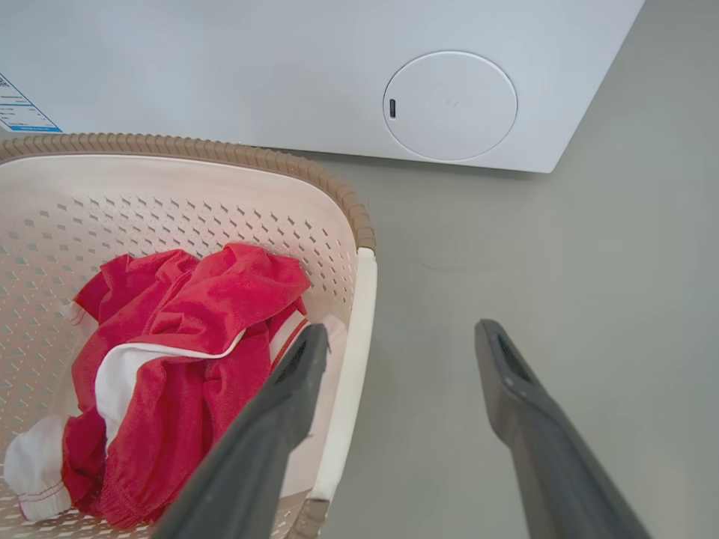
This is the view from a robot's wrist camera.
[INFO] the surface at column 717, row 121 z-depth: 16 inches
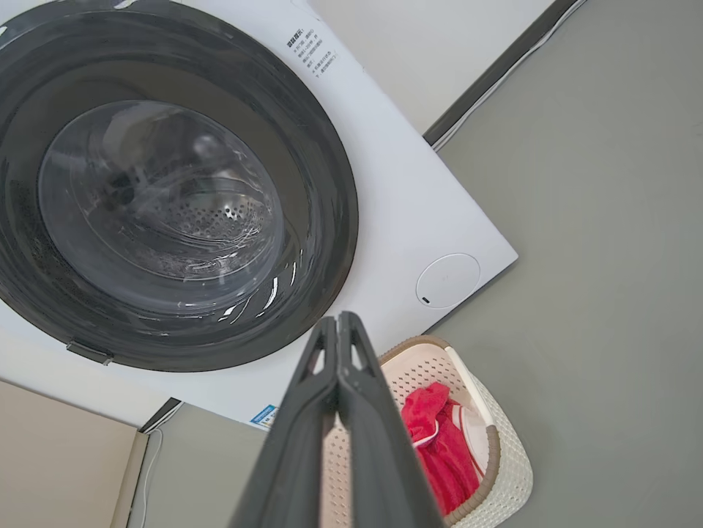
[INFO] the surface at column 183, row 451 z-depth: 49 inches
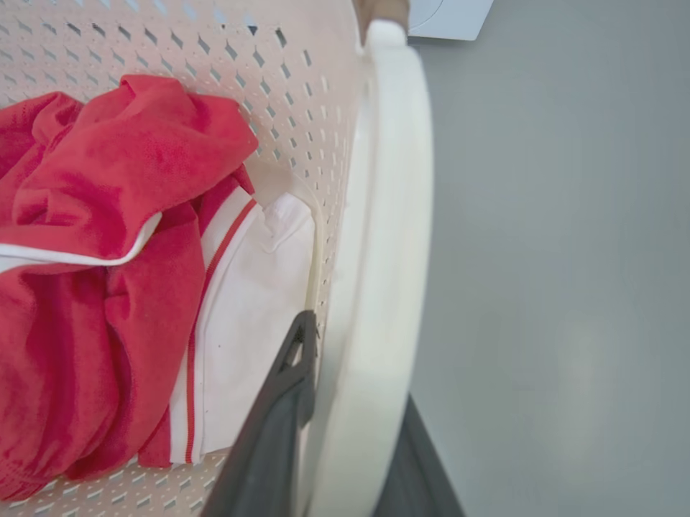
[INFO] the surface at column 642, row 309 z-depth: 8 inches
